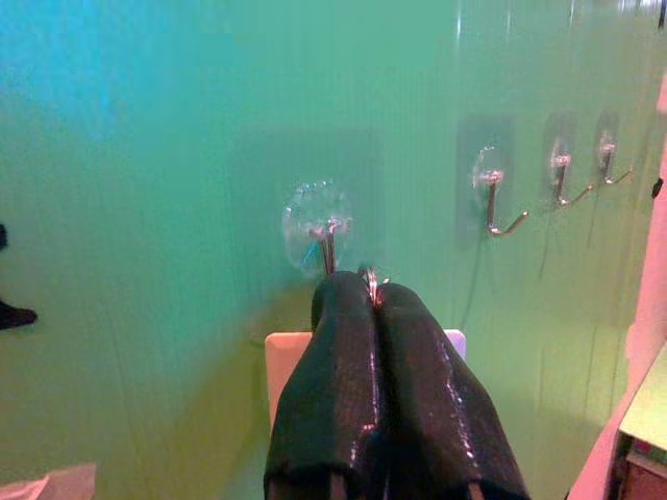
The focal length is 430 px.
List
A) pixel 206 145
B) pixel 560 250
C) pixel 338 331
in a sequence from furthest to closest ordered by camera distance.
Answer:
pixel 560 250 > pixel 206 145 > pixel 338 331

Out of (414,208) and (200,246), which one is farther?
(414,208)

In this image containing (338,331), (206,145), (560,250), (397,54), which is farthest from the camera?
(560,250)

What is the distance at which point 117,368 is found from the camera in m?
0.091

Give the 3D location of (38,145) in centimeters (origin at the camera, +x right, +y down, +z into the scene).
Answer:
(-5.3, -1.8, 7.5)

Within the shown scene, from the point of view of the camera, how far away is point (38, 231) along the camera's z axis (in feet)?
0.255

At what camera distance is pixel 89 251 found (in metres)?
0.084

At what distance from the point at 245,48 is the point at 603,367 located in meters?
0.479

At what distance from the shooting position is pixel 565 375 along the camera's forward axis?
0.331 m

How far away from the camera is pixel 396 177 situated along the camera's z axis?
0.472 ft

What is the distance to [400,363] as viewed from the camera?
0.069m

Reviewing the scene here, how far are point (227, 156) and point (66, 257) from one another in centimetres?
4.0

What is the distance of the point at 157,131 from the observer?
89 mm

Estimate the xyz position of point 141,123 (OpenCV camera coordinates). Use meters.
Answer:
(-0.040, -0.025, 0.086)

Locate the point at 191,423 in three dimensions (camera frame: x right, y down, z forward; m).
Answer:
(-0.036, 0.044, 0.105)

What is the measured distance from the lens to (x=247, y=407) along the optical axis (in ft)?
0.379

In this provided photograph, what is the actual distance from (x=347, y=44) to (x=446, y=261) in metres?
0.094

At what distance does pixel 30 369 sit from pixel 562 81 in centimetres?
26.3

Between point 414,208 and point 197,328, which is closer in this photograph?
point 197,328

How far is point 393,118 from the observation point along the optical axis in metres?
0.138

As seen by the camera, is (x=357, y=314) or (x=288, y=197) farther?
(x=288, y=197)
